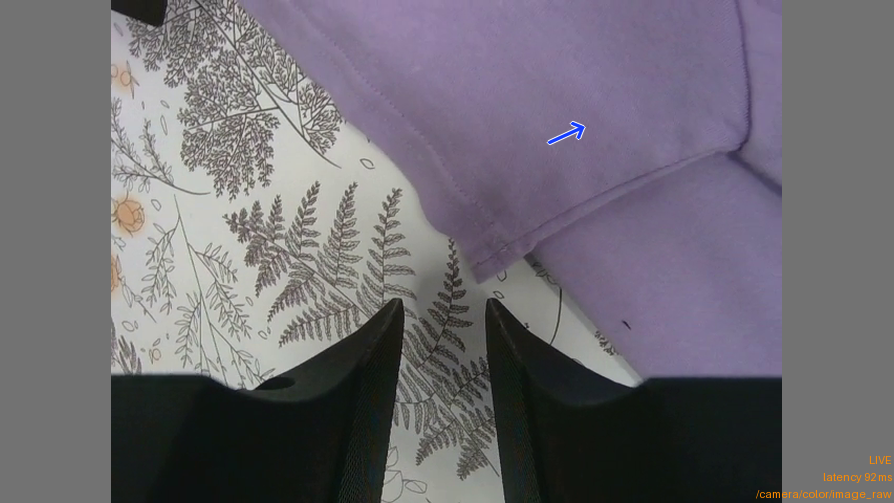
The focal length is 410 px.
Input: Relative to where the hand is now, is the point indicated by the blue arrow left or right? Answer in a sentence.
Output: With respect to the fingers, the point indicated by the blue arrow is located on the right.
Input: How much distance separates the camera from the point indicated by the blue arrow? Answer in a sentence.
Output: The estimated depth of the point indicated by the blue arrow from the camera is 12.4 cm.
